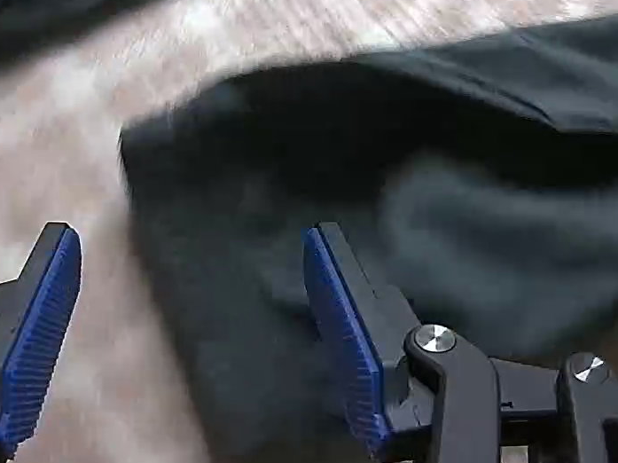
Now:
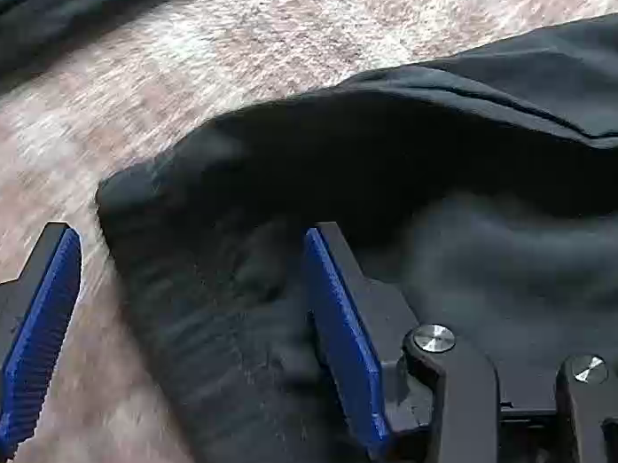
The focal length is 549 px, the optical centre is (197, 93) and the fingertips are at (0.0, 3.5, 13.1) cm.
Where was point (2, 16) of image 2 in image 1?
out of view
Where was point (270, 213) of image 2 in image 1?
[268, 162]
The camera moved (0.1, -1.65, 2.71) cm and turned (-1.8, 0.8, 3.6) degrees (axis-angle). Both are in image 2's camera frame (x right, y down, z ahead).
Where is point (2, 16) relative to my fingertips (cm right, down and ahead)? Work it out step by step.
Same point in image 1: out of view, so can't triangulate
Depth by eye ≈ 16.1 cm
Right of the camera ≈ -6.0 cm
Down from the camera ≈ -2.4 cm
From the fingertips = (right, down, depth) - fingertips = (-6.0, -2.4, 16.1) - (0.0, 3.5, 13.1) = (-6.0, -5.9, 3.0) cm
Between the fingers? no
